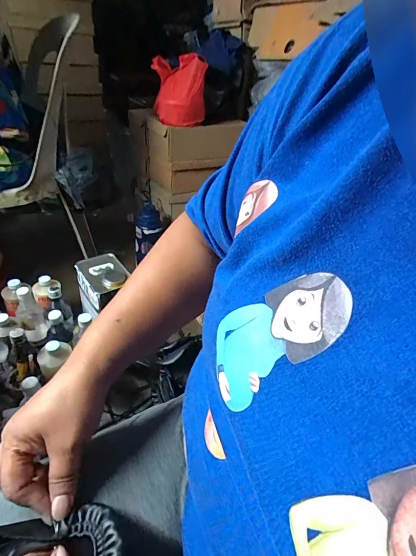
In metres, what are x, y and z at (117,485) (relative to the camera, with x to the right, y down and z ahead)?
(-0.080, 0.182, 0.297)

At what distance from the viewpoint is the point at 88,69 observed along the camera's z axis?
5.021 ft

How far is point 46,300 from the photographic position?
93.7cm

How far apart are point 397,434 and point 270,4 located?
1223mm

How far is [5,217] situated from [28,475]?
4.039 feet

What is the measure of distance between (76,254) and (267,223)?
129.9cm

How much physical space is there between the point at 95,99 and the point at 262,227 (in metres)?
1.814

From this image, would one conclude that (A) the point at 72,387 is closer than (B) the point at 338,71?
No

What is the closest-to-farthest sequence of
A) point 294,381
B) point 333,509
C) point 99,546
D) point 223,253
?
point 333,509 → point 294,381 → point 99,546 → point 223,253

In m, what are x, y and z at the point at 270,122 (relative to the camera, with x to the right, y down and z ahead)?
(0.041, -0.102, 0.223)

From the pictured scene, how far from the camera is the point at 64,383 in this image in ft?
0.930

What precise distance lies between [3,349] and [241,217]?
2.558ft

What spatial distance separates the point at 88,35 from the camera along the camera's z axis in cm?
146.1

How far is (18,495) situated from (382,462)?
0.266 m

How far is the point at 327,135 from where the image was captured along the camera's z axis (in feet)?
0.613

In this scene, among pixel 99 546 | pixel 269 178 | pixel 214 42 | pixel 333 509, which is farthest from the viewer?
pixel 214 42

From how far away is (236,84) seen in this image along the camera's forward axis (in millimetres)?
1113

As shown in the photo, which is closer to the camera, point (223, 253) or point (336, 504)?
point (336, 504)

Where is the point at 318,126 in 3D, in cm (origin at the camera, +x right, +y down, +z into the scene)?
(6.1, -8.4, 18.7)

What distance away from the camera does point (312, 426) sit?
0.149 m

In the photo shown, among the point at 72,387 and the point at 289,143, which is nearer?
the point at 289,143

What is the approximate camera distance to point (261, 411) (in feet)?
0.549

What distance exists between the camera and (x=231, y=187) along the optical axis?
282mm
